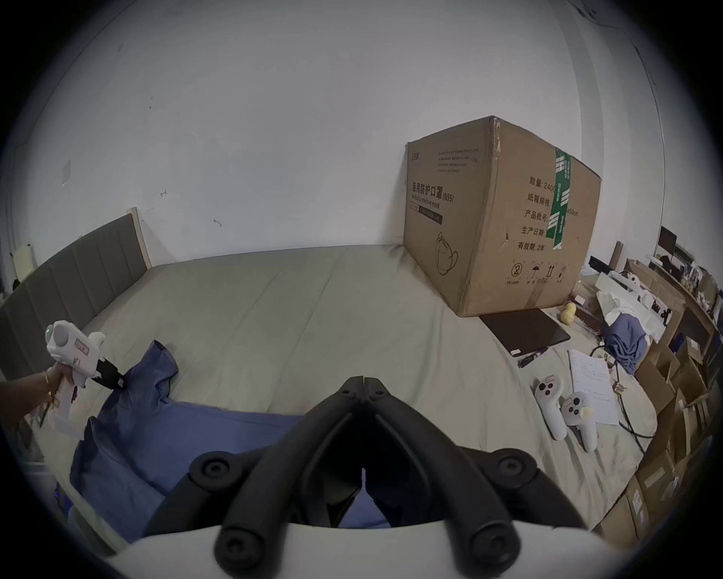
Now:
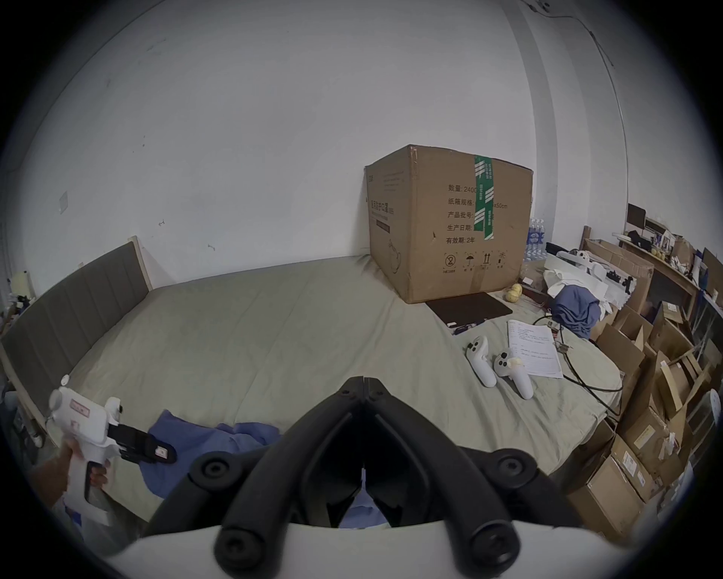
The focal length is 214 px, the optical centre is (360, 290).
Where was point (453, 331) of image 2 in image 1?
[518, 362]
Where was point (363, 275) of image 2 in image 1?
[399, 271]
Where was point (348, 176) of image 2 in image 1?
[387, 151]
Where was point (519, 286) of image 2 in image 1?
[573, 306]
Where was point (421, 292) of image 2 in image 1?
[478, 304]
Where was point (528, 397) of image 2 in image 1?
[591, 449]
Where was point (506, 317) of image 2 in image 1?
[566, 345]
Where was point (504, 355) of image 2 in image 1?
[576, 401]
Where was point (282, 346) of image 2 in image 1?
[301, 371]
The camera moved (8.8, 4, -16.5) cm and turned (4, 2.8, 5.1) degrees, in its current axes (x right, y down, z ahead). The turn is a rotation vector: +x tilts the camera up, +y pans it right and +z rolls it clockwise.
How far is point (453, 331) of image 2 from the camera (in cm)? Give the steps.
Same point in image 1: (518, 362)
Lens distortion: too large to triangulate
Depth ≈ 54.0 cm
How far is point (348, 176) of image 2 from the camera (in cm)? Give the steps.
Same point in image 1: (387, 151)
Lens distortion: too large to triangulate
Depth ≈ 101.6 cm
